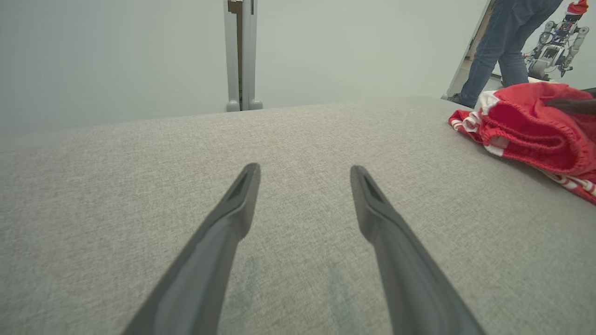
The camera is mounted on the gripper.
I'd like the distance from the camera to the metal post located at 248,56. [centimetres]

approximately 62.7cm

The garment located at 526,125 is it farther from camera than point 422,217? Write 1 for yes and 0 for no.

1

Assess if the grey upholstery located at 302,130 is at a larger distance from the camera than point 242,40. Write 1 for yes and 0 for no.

0

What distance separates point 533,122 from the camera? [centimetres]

approximately 25.3cm

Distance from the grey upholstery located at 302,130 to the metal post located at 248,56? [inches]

approximately 18.1in

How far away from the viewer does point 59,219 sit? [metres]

approximately 0.133m

